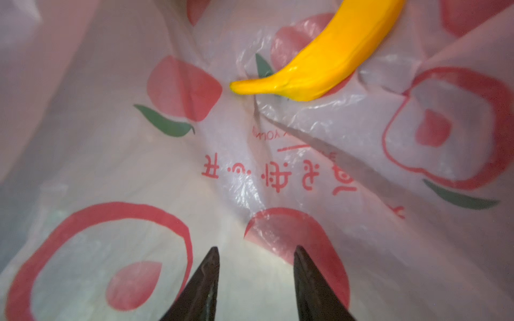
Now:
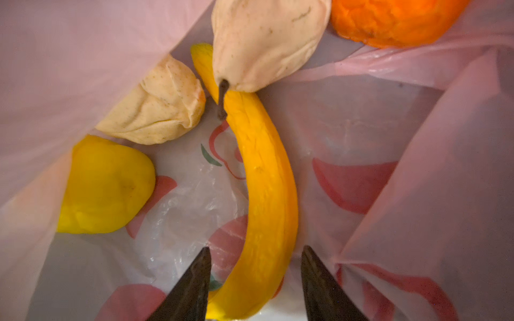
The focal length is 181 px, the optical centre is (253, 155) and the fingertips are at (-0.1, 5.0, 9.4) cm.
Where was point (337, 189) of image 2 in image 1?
[449, 9]
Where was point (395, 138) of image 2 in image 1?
out of view
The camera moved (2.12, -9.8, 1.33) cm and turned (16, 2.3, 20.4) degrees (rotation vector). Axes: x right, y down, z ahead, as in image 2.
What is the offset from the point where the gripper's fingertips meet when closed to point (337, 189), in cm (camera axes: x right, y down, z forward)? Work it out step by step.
Same point in image 1: (449, 9)
Lens distortion: small
Without the rotation = (449, 9) rotated by (-16, -2.3, -20.4) degrees = (359, 39)
Disparity in y = 39 − 189 = -150 px
Pixels from centre = 39 − 155 = -116 px
Depth = (focal length × move down − pixels from centre × move ahead) / disparity = (181 × (-9.8) − (-116) × 1.33) / (-150) = (-1773.8 − (-154.28)) / (-150) = -1619.52 / (-150) = 10.8 cm
Right of the camera = (x − centre x) × depth / focal length = (337 − 253) × 10.8 / 181 = 5.0 cm
Down from the camera = (y − centre y) × depth / focal length = (189 − 155) × 10.8 / 181 = 2.0 cm
Offset = (right, down, depth) − fingertips = (5.0, 2.0, 10.8) − (-0.1, 5.0, 9.4) = (5.1, -3.0, 1.4) cm
Between the fingers? no
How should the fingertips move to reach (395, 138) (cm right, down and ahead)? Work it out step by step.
Same point in image 1: out of view, so can't triangulate
Depth by eye ≈ 11.0 cm
Right of the camera = (x − centre x) × depth / focal length = (395 − 253) × 11.0 / 181 = 8.6 cm
Down from the camera = (y − centre y) × depth / focal length = (138 − 155) × 11.0 / 181 = -1.0 cm
Offset = (right, down, depth) − fingertips = (8.6, -1.0, 11.0) − (-0.1, 5.0, 9.4) = (8.7, -6.0, 1.6) cm
Between the fingers? no
